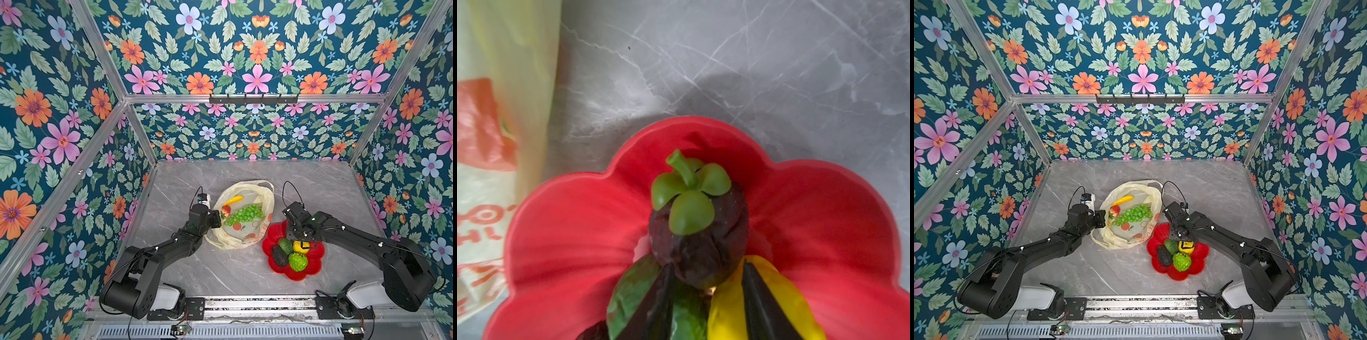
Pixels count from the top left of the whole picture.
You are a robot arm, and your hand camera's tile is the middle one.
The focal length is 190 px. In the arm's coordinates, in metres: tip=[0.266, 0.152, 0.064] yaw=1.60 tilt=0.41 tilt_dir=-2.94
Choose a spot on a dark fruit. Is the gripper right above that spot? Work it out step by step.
Dark fruit: pixel (699, 243)
Where the gripper would land: (703, 274)
Offset right in the picture: about -0.001 m
Offset up in the picture: about 0.018 m
Picture right, in the arm's axes = (cos(yaw), sin(yaw)) = (cos(1.60), sin(1.60)) = (-0.029, 1.000)
Picture up, in the arm's axes = (-sin(yaw), cos(yaw)) = (-1.000, -0.029)
Move = offset right * picture right + offset up * picture up = -0.001 * (-0.029, 1.000) + 0.018 * (-1.000, -0.029) = (-0.018, -0.002) m
New position = tip + move = (0.266, 0.152) + (-0.018, -0.002) = (0.248, 0.150) m
Length of the move = sqrt((-0.018)^2 + (-0.002)^2) = 0.018 m
Lined up (within 0.02 m)? 0.018 < 0.02, so yes
